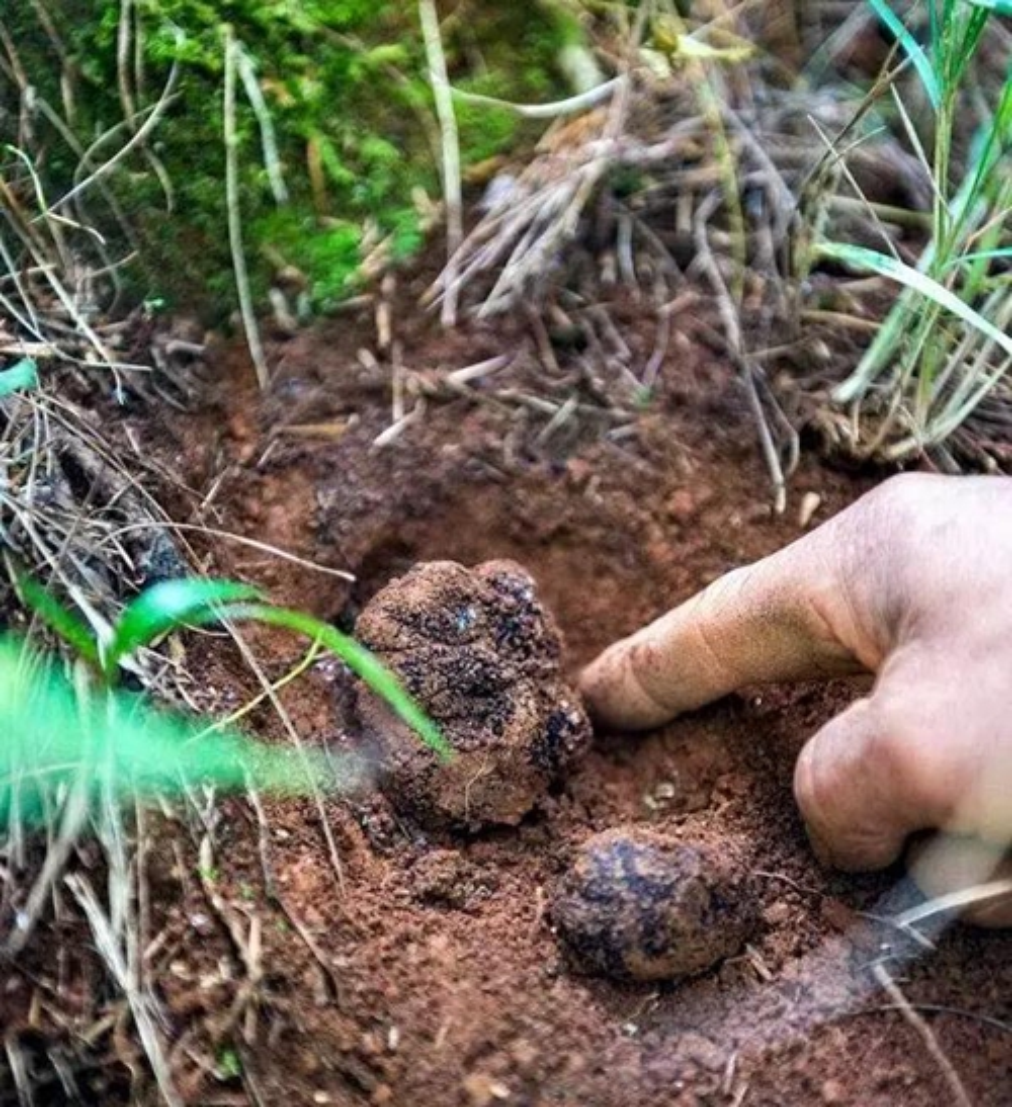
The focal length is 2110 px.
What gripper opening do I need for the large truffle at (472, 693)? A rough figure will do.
0.04 m
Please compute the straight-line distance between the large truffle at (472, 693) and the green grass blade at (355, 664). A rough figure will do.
0.07 m
